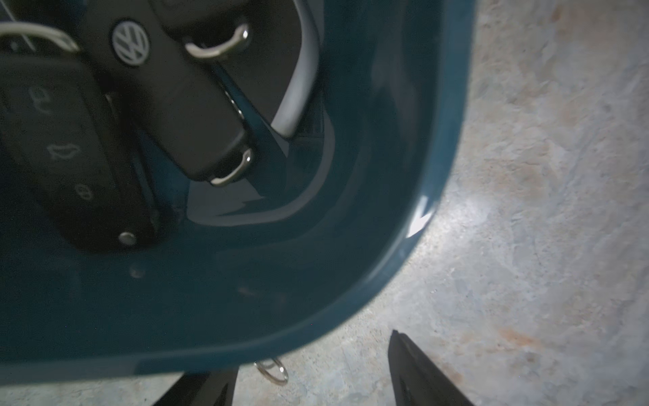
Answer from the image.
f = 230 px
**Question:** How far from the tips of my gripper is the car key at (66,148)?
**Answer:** About 11 centimeters.

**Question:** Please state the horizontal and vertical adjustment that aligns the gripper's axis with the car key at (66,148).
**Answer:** Left by 8 centimeters, up by 7 centimeters.

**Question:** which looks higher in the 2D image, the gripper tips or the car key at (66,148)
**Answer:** The car key at (66,148).

